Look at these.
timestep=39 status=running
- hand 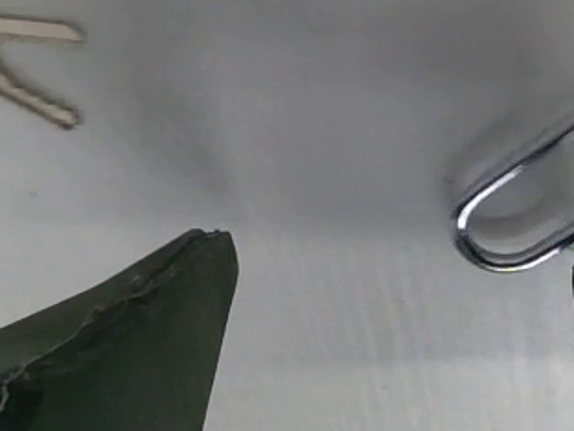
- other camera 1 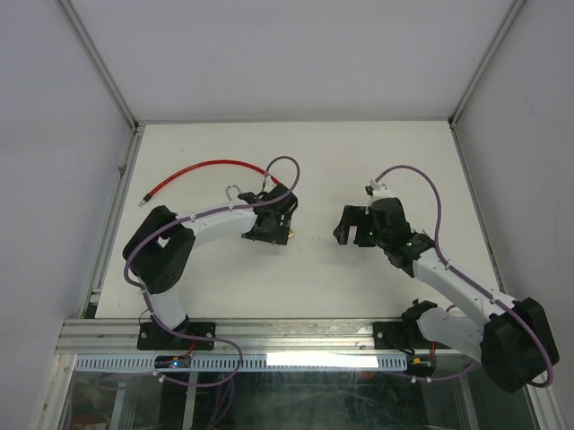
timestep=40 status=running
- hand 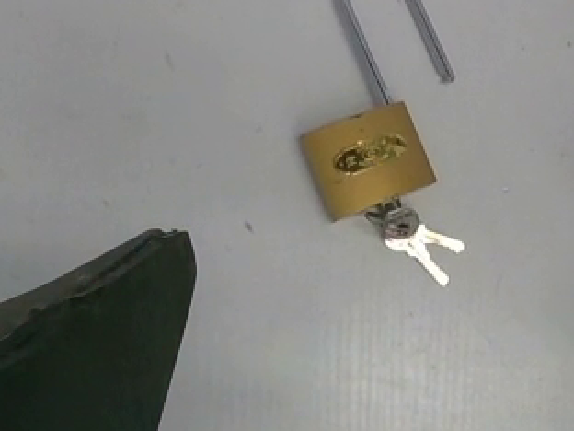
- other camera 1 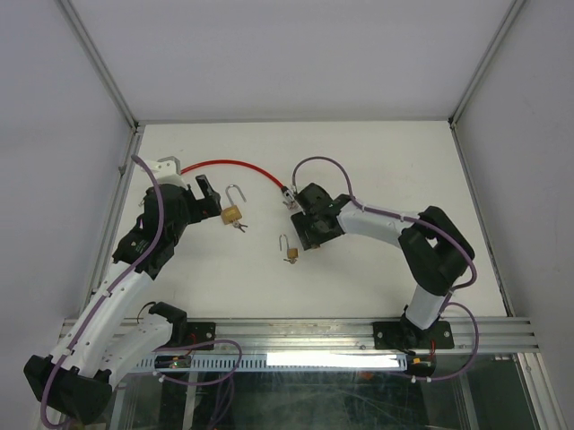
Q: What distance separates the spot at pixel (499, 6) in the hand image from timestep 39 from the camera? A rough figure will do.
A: Around 13 centimetres.
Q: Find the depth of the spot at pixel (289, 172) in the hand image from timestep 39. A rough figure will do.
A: Around 16 centimetres.
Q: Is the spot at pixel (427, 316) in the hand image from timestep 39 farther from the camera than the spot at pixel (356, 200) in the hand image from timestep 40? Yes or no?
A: No.
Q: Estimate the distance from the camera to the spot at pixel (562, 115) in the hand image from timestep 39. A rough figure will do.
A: Around 14 centimetres.
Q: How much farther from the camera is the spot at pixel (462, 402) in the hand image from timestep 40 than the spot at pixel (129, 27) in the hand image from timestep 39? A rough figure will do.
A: 20 centimetres.
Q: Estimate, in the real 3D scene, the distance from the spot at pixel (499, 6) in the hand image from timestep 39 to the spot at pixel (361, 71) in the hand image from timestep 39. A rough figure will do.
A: Around 3 centimetres.
